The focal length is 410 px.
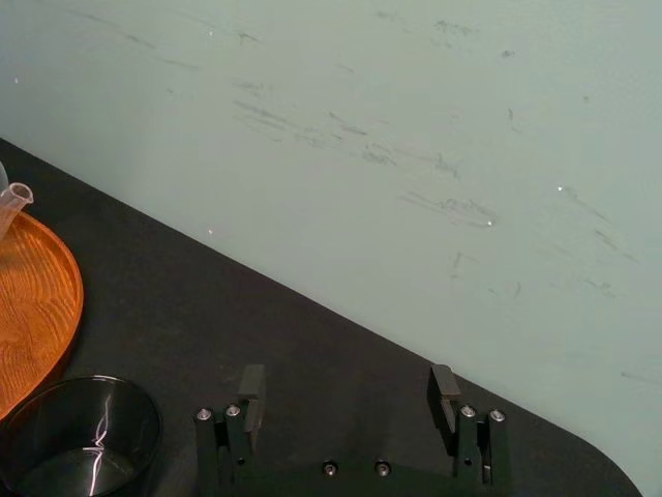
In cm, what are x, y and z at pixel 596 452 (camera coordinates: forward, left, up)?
(38.9, -25.3, -19.1)

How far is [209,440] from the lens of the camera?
0.14 m

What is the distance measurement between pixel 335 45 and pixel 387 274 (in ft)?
0.73

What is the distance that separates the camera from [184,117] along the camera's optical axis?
1.420 ft

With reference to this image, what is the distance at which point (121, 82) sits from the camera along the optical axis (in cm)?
44.2

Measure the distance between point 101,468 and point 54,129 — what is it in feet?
1.43

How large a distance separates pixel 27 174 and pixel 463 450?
0.54m

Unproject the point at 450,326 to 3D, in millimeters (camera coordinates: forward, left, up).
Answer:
(417, -120, -73)

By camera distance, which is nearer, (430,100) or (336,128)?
(430,100)

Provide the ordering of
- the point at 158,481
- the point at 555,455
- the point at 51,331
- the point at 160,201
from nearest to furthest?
the point at 158,481 < the point at 51,331 < the point at 555,455 < the point at 160,201

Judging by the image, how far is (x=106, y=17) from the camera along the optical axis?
0.42 meters

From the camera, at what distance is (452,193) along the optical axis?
1.231ft

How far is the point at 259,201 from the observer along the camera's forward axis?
0.44 meters

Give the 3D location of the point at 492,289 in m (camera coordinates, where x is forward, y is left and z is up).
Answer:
(0.392, -0.154, -0.033)

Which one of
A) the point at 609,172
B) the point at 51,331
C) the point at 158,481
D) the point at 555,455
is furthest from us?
the point at 555,455

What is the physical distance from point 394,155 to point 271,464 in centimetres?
27.5

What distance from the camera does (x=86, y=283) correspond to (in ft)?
1.13

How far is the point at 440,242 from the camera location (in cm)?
39.3

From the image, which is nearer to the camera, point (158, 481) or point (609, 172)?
point (158, 481)

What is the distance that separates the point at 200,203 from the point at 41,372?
0.827 ft

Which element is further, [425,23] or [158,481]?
[425,23]

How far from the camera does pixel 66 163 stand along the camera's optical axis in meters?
0.50

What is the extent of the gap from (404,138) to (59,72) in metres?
0.40
